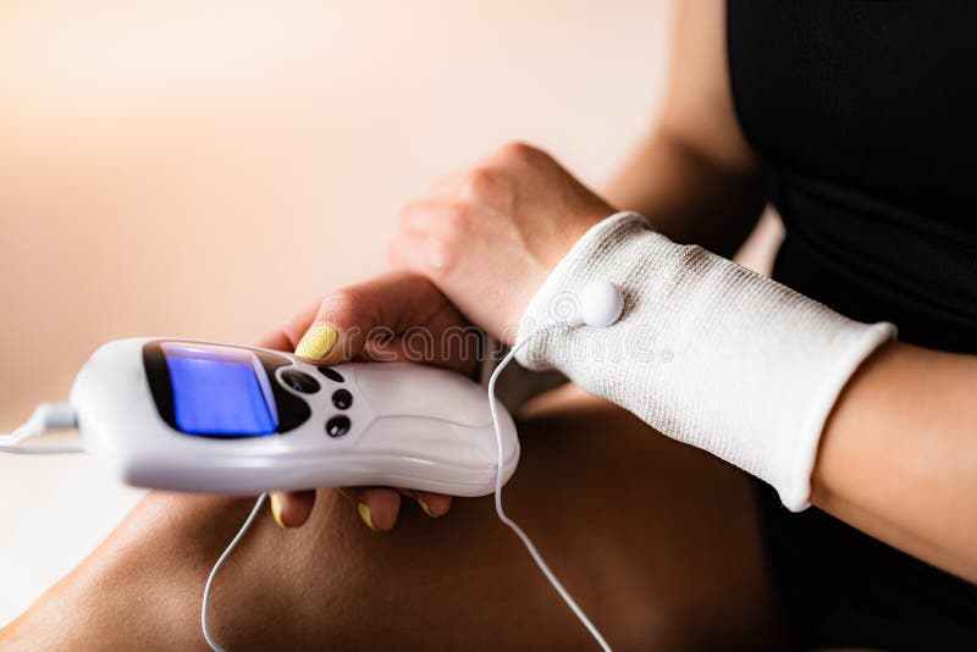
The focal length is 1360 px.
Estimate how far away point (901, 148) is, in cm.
48.9
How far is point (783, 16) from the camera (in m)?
0.50
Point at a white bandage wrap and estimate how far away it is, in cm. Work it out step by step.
Location: (704, 348)
Endpoints: (550, 278), (828, 410)
Span in pixels = √((828 - 550)² + (410 - 278)²) = 308 px
Physical span ≈ 10.2 cm
Distance from the camera = focal length · physical span / span in pixels = 1360 · 10.2 / 308 = 45.0 cm
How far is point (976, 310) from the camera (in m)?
0.49
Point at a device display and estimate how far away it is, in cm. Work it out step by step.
Location: (219, 391)
Endpoints: (160, 347), (277, 426)
Span in pixels = √((277 - 160)² + (426 - 347)²) = 141 px
Physical span ≈ 4.5 cm
Distance from the camera = focal length · physical span / span in pixels = 1360 · 4.5 / 141 = 43.4 cm
